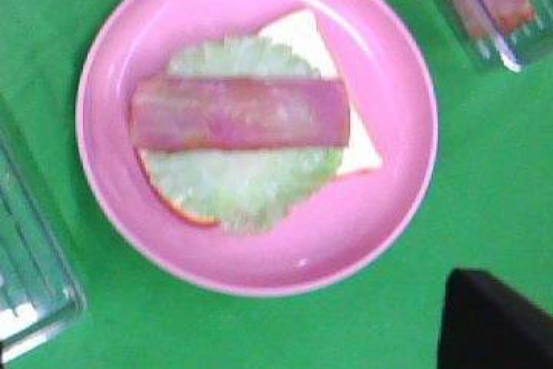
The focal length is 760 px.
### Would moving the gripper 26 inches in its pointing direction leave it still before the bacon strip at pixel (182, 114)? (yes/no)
No

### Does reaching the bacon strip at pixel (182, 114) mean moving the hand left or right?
Left

